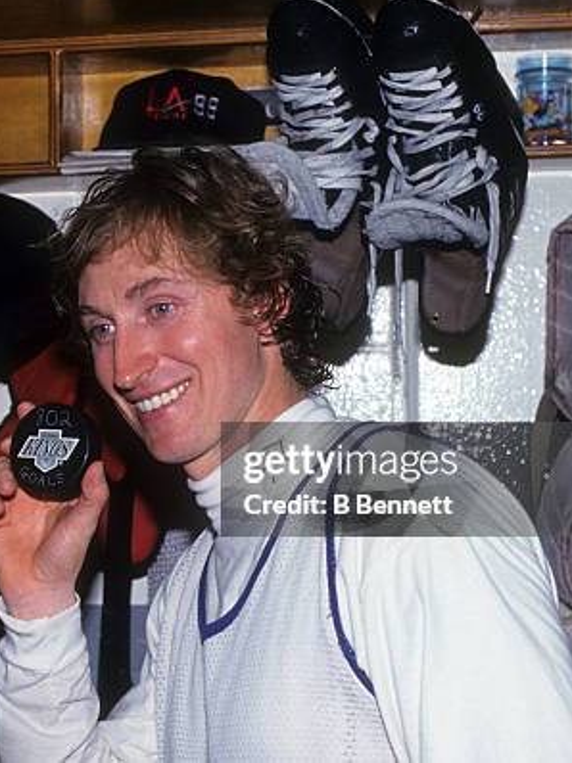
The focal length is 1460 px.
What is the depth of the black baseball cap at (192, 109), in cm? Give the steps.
Edge pixels: (102, 126), (267, 118)
Actual size ≈ 19.9 cm
Size in the image = sqrt((267 - 102)^2 + (126 - 118)^2) = 165 px
Depth = focal length * actual size / size in the image = 1460 * 19.9 / 165 = 176.1 cm
